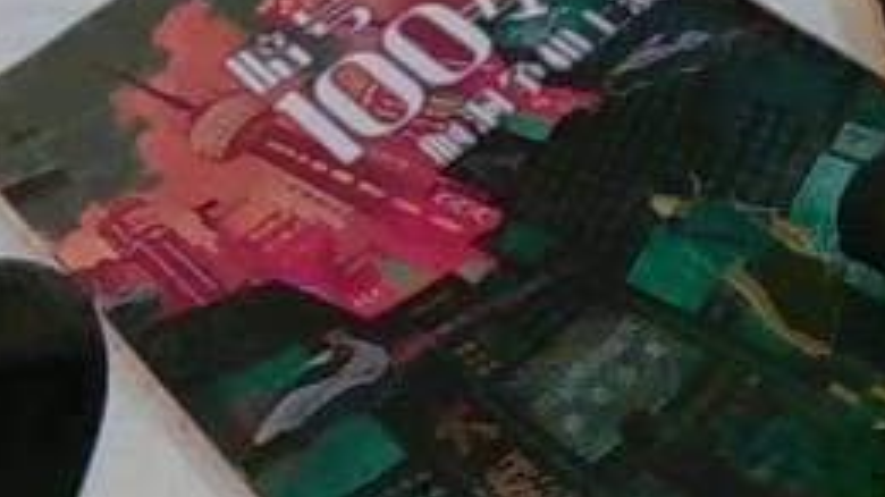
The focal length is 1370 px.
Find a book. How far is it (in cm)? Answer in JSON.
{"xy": [474, 297], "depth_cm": 25.2}
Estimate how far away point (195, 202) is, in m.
0.276
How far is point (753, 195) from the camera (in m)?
0.255
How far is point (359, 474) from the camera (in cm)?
23.4
